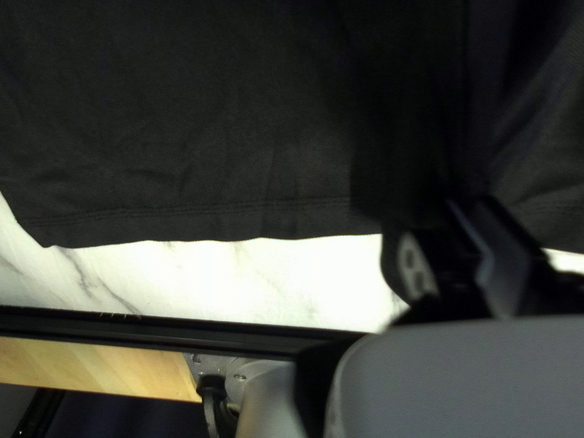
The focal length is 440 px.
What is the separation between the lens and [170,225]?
0.722 feet

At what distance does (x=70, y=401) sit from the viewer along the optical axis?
65.4cm

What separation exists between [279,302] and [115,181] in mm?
118

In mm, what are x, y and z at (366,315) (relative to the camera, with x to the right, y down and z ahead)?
(45, 58, 264)

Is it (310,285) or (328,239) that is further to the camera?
(310,285)

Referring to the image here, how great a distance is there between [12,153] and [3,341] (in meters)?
0.247

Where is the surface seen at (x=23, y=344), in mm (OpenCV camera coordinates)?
(-229, 107, 364)

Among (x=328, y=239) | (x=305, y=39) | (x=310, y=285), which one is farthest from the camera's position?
(x=310, y=285)

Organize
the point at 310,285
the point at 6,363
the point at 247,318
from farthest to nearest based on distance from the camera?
the point at 6,363 > the point at 247,318 > the point at 310,285

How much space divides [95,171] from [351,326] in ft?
0.564

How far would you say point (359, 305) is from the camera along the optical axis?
0.258 metres

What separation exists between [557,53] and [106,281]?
0.251 meters

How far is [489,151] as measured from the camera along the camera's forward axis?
156mm

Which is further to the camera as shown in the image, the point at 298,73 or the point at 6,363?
the point at 6,363

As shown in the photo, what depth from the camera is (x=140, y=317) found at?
29.4 cm

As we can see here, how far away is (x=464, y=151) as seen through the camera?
154 millimetres

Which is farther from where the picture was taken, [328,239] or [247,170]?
[328,239]

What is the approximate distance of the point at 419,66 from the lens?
14.8 centimetres

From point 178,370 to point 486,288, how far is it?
0.986ft

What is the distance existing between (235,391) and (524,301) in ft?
0.869

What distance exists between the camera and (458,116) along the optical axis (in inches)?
5.91

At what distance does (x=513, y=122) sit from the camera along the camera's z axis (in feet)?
0.496

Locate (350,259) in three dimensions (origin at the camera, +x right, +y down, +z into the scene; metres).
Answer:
(0.030, 0.021, 0.229)
